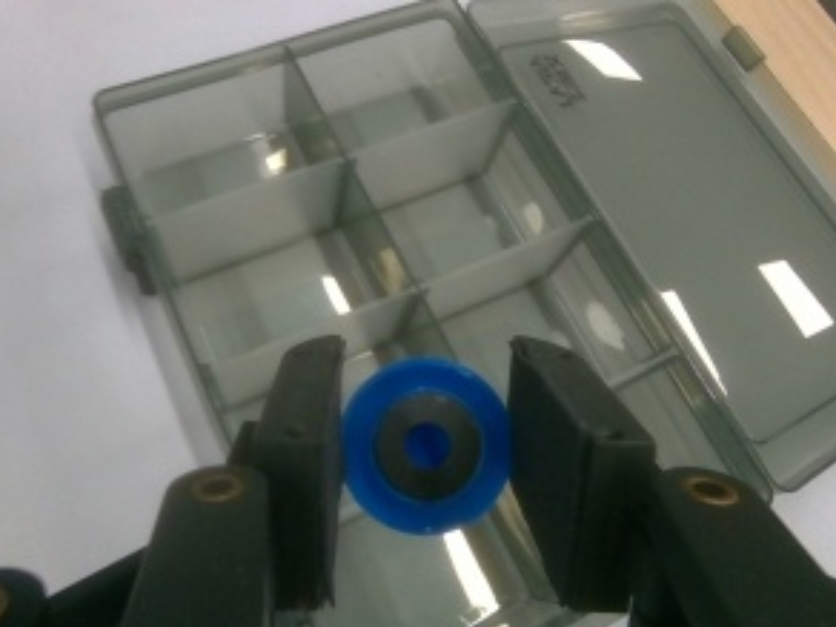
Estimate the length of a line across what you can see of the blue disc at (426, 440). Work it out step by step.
Physical span: about 2.4 cm
Edge pixels: (426, 359), (426, 533)
Apparent span = 533 - 359 = 174 px
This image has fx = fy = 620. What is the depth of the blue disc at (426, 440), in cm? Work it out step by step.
Depth = focal length * physical span / apparent span = 620 * 2.4 / 174 = 8.6 cm
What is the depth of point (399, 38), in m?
0.223
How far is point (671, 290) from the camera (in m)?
0.234
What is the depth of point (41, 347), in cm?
20.2
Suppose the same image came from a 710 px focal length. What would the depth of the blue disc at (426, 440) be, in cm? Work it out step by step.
Depth = focal length * physical span / apparent span = 710 * 2.4 / 174 = 9.8 cm
